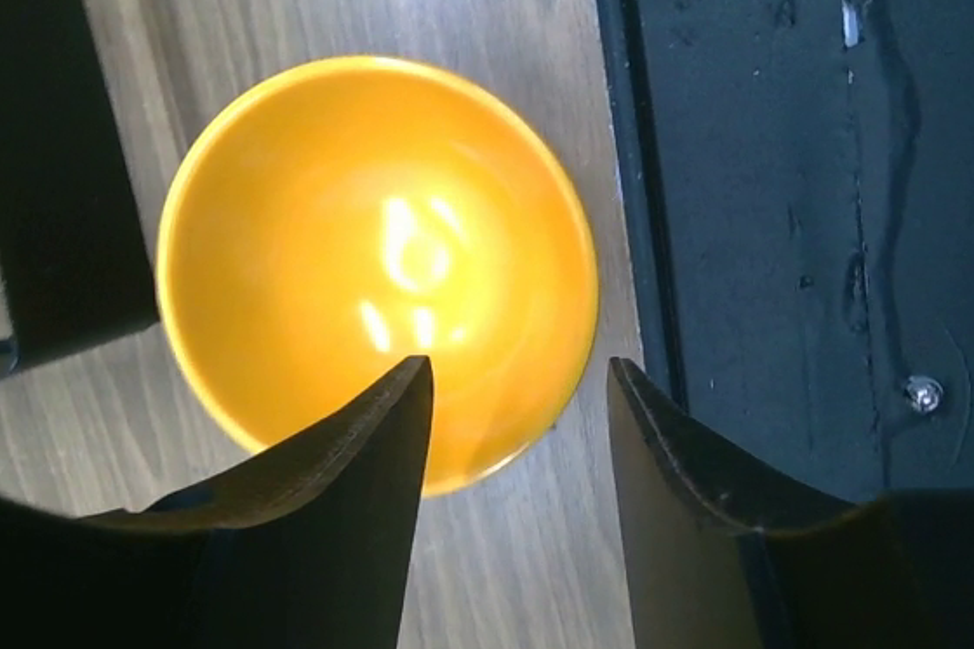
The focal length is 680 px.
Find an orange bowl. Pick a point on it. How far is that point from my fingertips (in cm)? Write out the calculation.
Where the fingertips would meet: at (517, 372), depth ≈ 14.9 cm
Orange bowl: at (336, 246), depth ≈ 19.9 cm
Ahead = object depth - fingertip depth = 19.9 - 14.9 = 5.0 cm
Right of the fingertips ≈ -5.5 cm
Down from the fingertips ≈ -3.1 cm
Total distance = √(ahead² + right² + down²) = √(5.0² + (-5.5)² + (-3.1)²) = 8.1 cm
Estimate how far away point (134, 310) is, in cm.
19.8
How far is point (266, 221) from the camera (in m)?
0.187
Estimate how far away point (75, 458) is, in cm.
24.7
